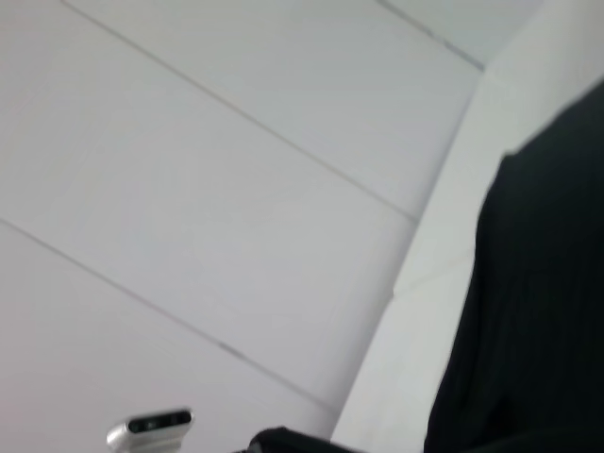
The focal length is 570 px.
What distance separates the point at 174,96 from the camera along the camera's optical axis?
1.072 m

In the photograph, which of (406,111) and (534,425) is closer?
(534,425)

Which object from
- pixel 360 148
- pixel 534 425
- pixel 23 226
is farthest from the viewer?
pixel 360 148

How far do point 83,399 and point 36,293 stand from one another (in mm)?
185

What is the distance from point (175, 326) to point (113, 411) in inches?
6.23

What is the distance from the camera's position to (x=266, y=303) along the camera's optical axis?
3.301 ft

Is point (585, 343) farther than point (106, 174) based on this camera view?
No

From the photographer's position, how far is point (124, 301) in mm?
949

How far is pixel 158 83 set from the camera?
42.16 inches

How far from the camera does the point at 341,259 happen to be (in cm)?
106.7

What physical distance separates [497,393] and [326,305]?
0.532 metres

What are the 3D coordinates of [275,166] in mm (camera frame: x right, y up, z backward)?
(-61, 118, -1087)

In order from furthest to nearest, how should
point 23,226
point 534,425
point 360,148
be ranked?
point 360,148
point 23,226
point 534,425

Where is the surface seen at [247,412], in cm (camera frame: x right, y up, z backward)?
(-9.7, -30.2, -93.8)

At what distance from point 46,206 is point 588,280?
0.829m

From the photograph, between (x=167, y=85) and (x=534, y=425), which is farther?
(x=167, y=85)

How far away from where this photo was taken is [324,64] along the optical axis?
1.171 metres

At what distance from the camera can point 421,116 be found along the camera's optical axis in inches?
47.16

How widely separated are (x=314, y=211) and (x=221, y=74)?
32.3cm

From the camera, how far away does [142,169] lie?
1.020m

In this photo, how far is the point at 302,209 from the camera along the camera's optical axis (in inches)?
42.42

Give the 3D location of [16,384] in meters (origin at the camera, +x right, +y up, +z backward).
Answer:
(-0.440, -0.237, -0.873)

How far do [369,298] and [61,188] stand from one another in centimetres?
57.3
